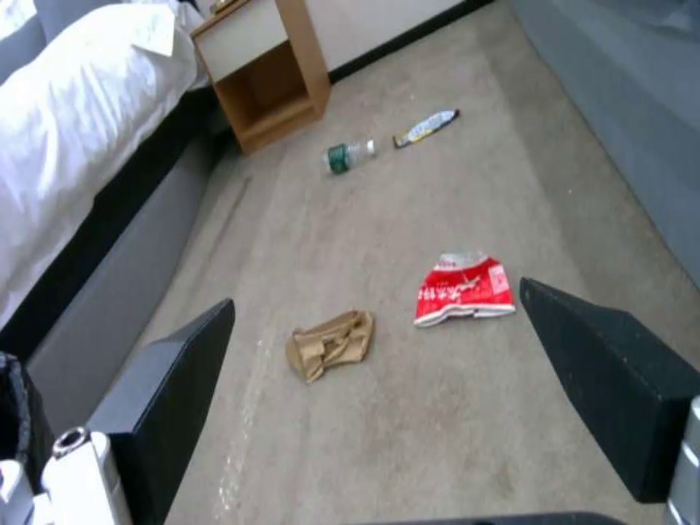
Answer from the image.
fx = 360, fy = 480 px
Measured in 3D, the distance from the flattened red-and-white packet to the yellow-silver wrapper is 556 mm.
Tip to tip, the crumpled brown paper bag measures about 171 mm.
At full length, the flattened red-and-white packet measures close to 150 mm.
